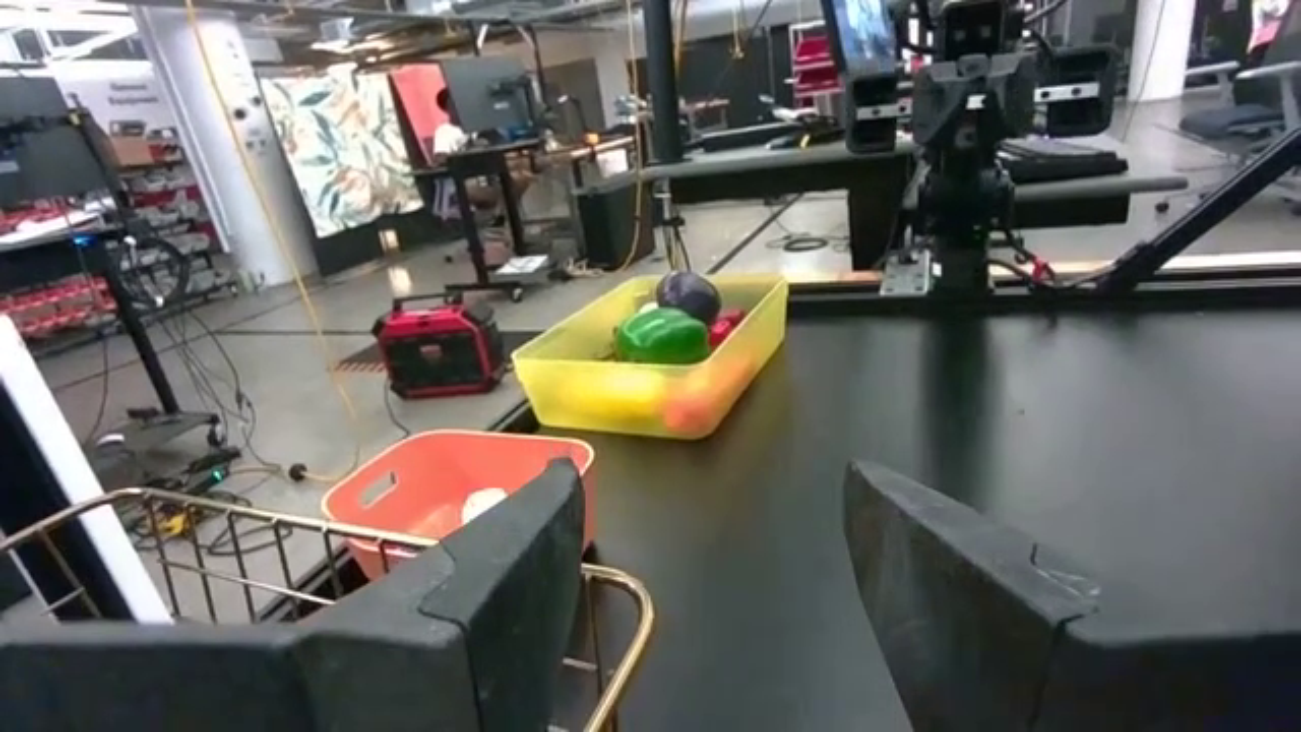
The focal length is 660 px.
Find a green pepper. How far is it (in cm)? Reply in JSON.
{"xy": [661, 336], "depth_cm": 57.3}
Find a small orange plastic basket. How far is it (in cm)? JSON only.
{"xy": [450, 466], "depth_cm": 46.1}
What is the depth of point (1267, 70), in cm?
355.5
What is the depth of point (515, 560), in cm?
7.2
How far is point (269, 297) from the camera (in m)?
5.328
